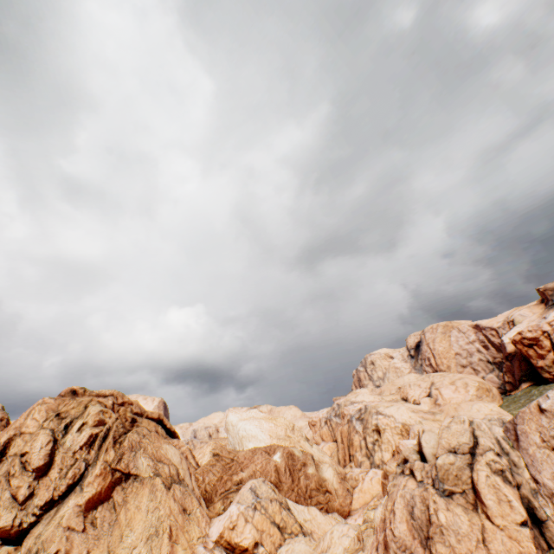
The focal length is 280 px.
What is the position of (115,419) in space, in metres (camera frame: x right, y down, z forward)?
(-21.80, 19.23, 37.41)

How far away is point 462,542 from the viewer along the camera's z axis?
1617 cm

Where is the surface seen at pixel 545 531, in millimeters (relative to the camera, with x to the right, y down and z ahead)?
(14547, 13797, 14992)

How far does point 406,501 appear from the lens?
64.0 feet

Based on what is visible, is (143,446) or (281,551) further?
(143,446)

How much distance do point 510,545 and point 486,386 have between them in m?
64.6

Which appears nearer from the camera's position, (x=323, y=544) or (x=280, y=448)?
(x=323, y=544)

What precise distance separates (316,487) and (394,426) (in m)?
25.1

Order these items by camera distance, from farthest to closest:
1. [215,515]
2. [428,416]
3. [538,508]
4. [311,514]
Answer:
[428,416] > [311,514] > [215,515] > [538,508]

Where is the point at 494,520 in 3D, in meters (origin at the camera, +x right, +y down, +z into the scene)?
(12.18, 13.64, 15.50)

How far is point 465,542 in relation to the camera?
16.1 metres

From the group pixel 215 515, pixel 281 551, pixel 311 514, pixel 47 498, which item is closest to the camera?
pixel 47 498

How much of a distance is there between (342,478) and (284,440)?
39.0 feet

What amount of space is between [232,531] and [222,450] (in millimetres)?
16392

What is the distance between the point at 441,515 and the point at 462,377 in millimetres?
65597

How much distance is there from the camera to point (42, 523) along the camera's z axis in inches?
1065

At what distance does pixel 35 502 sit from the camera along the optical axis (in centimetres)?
2770

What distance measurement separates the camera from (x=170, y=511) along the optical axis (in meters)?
31.6

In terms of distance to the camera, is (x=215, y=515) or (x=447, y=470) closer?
(x=447, y=470)

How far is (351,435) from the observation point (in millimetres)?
65438

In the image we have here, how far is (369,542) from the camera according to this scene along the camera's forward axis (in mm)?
22953

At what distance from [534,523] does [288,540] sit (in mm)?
27866

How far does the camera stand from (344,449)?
221ft
